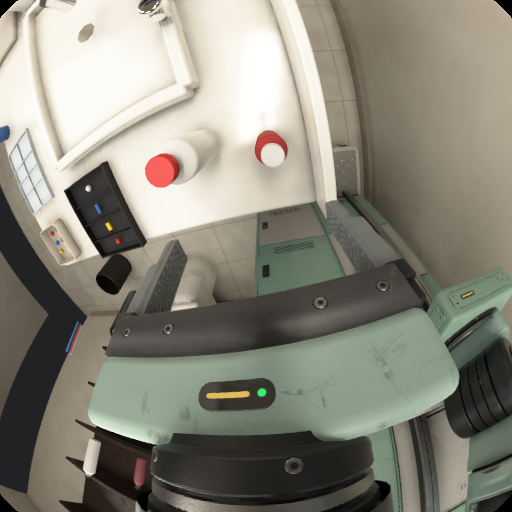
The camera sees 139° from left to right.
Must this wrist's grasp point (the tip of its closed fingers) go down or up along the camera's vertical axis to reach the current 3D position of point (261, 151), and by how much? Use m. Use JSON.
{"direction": "up", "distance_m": 0.069}

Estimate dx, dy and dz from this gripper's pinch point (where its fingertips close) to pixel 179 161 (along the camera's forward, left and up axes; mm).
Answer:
(0, 59, 59)

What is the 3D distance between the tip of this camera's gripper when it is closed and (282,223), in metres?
0.767

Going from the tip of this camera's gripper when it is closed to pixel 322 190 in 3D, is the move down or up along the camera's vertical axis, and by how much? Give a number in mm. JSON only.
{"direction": "up", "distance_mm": 61}

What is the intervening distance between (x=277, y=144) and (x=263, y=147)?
1.2cm

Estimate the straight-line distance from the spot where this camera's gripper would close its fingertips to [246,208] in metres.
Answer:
0.164

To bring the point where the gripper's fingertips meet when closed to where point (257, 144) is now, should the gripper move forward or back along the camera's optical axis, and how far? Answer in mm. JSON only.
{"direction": "forward", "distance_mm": 26}

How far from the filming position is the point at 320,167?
216 millimetres

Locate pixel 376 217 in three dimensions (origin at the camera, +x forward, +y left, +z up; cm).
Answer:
(76.8, -50.1, 16.0)

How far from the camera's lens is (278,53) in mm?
171

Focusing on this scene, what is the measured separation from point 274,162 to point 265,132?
75mm

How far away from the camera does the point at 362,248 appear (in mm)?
92

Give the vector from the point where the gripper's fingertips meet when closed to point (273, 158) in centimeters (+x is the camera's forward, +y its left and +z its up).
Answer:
(0.8, -1.7, 6.2)

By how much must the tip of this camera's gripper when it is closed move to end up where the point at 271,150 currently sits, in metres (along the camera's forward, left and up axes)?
(0.004, -0.016, 0.067)

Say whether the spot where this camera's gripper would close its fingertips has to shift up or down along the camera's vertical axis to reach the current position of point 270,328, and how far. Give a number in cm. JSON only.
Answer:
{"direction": "down", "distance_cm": 3.8}

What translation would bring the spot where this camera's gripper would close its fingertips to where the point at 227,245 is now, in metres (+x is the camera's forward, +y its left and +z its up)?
(1.261, 0.189, 0.053)

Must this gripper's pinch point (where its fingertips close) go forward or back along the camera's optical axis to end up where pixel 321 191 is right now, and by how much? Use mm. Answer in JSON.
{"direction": "forward", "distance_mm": 93}

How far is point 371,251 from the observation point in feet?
0.289

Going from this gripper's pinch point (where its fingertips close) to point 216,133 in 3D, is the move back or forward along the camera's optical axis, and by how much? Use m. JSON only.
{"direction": "forward", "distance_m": 0.088}
